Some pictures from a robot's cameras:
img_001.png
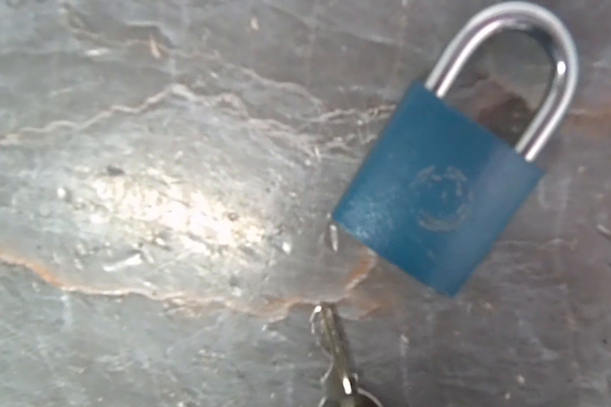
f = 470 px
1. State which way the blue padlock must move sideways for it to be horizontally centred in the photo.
left
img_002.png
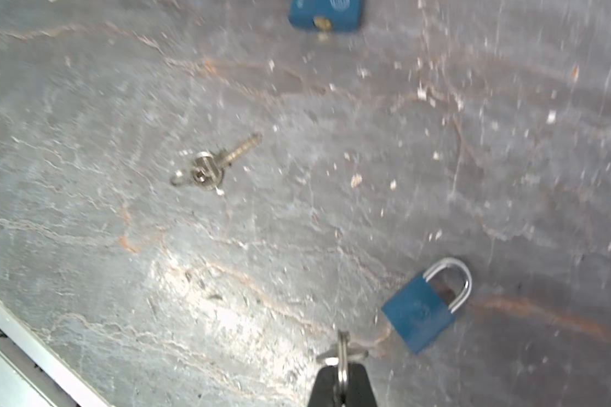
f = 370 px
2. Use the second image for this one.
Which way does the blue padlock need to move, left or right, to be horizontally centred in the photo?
left
